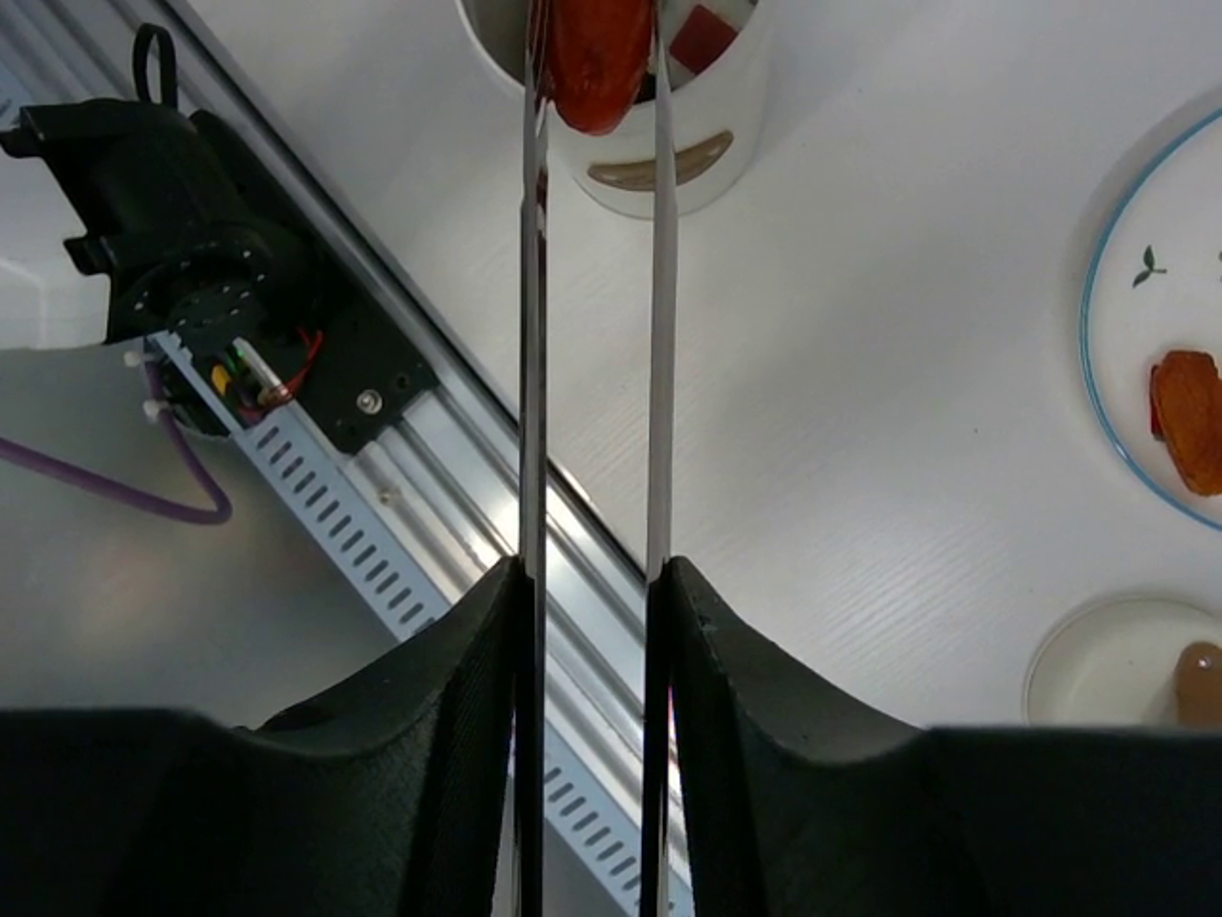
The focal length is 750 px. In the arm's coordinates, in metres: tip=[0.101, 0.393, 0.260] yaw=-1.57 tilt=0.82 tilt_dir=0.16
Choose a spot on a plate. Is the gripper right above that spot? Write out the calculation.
Plate: at (1146, 344)
Spot straight below the gripper: (674, 471)
Error right in the image ~ 0.219 m
Error up in the image ~ 0.065 m
Image right, in the arm's axes = (cos(yaw), sin(yaw)) = (cos(-1.57), sin(-1.57)) = (0.001, -1.000)
Image up, in the arm's axes = (-sin(yaw), cos(yaw)) = (1.000, 0.001)
Move = error right * image right + error up * image up = 0.219 * (0.001, -1.000) + 0.065 * (1.000, 0.001) = (0.065, -0.219) m
New position = tip + move = (0.101, 0.393) + (0.065, -0.219) = (0.166, 0.174) m
Distance to move = sqrt(0.065**2 + (-0.219)**2) = 0.228 m
Lined up (within 0.02 m)? 0.228 >= 0.02, so no
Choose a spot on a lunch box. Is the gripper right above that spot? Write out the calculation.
Lunch box: at (736, 115)
Spot straight below the gripper: (674, 471)
Error right in the image ~ 0.028 m
Error up in the image ~ 0.143 m
Image right, in the arm's axes = (cos(yaw), sin(yaw)) = (cos(-1.57), sin(-1.57)) = (0.001, -1.000)
Image up, in the arm's axes = (-sin(yaw), cos(yaw)) = (1.000, 0.001)
Move = error right * image right + error up * image up = 0.028 * (0.001, -1.000) + 0.143 * (1.000, 0.001) = (0.143, -0.028) m
New position = tip + move = (0.101, 0.393) + (0.143, -0.028) = (0.244, 0.365) m
Distance to move = sqrt(0.143**2 + (-0.028)**2) = 0.146 m
Lined up (within 0.02 m)? 0.146 >= 0.02, so no
